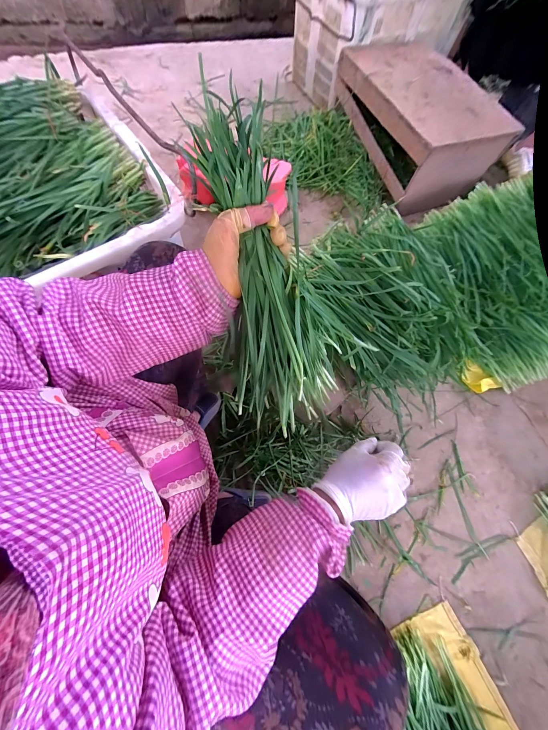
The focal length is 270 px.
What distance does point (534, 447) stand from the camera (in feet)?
2.427

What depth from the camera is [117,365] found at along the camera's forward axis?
32.6 cm

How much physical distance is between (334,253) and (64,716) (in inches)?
24.65

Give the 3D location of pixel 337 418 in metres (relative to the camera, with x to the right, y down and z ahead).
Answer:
(0.176, 0.146, 0.729)

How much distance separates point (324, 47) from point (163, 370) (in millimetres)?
1504

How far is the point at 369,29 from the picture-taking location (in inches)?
38.29

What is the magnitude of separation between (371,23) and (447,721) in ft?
6.443

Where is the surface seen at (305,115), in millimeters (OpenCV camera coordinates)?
(124, -994, 1056)

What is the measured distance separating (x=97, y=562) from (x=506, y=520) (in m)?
0.907

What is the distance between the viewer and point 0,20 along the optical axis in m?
1.166

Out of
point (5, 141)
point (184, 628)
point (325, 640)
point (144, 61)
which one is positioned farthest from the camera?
point (144, 61)

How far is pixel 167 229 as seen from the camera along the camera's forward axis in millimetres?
459

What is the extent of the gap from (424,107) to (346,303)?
838mm

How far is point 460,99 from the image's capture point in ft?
2.881

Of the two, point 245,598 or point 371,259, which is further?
point 371,259

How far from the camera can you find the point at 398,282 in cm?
52.1

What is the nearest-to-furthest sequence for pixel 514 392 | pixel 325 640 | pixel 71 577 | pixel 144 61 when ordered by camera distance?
1. pixel 71 577
2. pixel 325 640
3. pixel 514 392
4. pixel 144 61

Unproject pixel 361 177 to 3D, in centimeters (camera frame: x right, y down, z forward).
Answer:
(34.1, -73.5, 103.7)

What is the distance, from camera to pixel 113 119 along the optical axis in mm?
533

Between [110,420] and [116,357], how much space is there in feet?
0.260

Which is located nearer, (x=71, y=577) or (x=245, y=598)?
(x=71, y=577)

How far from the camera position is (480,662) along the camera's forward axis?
1.842ft

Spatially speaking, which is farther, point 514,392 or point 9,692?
point 514,392
